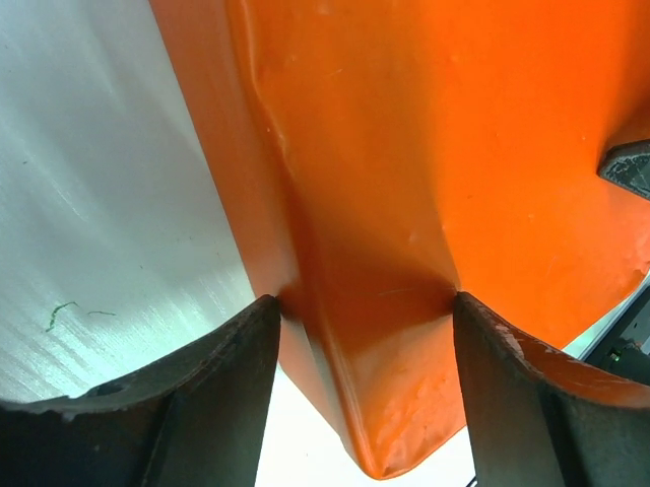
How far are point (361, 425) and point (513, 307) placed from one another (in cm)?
7.2

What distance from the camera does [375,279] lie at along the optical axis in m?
0.119

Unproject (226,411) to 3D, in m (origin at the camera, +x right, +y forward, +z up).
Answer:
(-0.021, 0.096, -0.036)

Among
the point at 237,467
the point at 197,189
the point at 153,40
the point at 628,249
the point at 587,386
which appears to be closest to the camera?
the point at 587,386

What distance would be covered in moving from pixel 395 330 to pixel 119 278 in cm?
8.8

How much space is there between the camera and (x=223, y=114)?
10.9 cm

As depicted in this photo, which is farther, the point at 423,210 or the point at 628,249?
the point at 628,249

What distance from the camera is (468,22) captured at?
0.359 feet

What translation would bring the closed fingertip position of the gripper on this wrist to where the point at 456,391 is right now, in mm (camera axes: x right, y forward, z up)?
(34, 6, -34)

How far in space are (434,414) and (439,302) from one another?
0.044 m

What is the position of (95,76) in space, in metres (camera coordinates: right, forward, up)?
(-0.061, 0.123, 0.045)

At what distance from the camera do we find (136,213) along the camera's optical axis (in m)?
0.141

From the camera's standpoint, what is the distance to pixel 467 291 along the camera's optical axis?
0.141 metres

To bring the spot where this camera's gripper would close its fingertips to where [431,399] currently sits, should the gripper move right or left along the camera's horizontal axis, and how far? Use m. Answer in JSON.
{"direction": "right", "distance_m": 0.022}

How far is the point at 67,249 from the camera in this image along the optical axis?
0.440ft

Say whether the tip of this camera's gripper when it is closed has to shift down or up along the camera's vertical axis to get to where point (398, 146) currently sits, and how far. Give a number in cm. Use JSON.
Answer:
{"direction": "up", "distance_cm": 4.4}

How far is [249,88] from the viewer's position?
9.2cm

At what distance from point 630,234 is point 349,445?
0.157m

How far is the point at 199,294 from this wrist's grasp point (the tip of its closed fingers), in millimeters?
59

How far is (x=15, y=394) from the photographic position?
0.461ft

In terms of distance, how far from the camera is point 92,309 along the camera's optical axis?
0.144m

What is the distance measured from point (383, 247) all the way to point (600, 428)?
0.072 m

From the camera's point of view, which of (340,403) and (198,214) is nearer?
(340,403)

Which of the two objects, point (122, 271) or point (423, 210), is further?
point (122, 271)

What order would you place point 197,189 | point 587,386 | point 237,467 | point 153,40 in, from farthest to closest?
point 197,189 → point 153,40 → point 237,467 → point 587,386

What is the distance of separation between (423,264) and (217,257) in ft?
0.242

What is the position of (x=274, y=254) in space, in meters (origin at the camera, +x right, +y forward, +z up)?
(-0.013, 0.122, -0.003)
